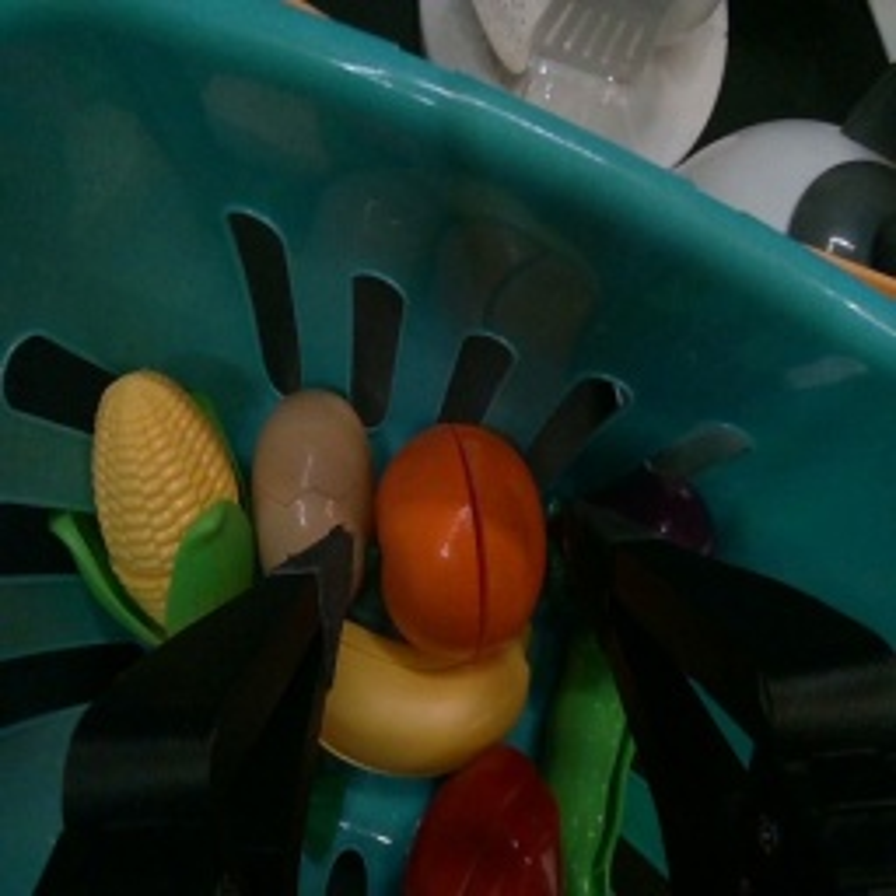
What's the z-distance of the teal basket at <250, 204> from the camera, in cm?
12.6 centimeters.
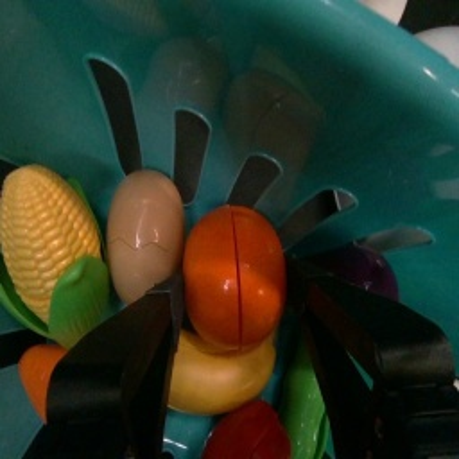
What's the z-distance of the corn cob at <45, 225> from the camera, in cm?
10.9 centimeters.
